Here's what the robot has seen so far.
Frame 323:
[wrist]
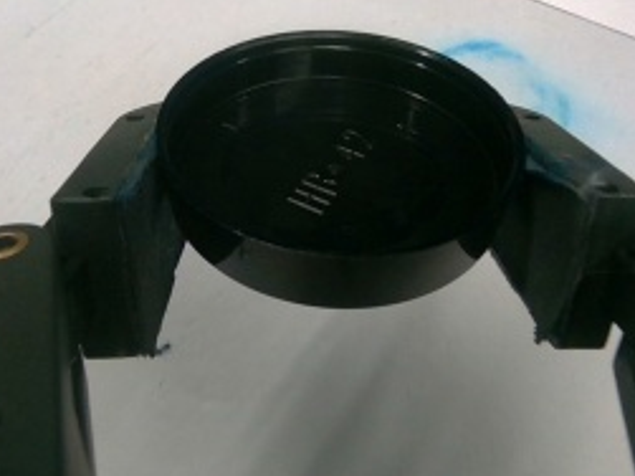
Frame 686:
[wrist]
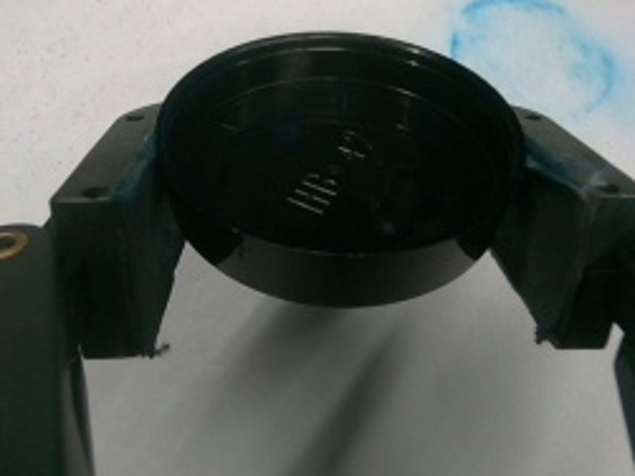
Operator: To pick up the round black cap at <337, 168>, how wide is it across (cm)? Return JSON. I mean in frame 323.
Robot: {"value_cm": 5.4}
